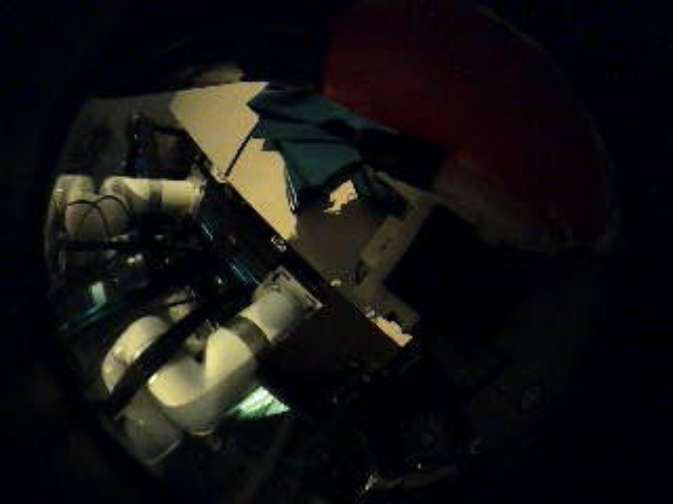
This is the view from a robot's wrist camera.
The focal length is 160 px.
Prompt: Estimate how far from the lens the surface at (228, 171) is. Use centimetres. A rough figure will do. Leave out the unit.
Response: 30

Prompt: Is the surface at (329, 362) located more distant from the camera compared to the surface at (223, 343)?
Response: Yes.

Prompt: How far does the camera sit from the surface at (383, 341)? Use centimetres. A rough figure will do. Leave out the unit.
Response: 120

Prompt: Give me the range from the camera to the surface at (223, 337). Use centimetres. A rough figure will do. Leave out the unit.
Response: 20

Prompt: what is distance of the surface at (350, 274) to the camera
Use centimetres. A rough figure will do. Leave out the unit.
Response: 28

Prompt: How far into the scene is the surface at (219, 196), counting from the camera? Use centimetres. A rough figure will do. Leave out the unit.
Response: 38

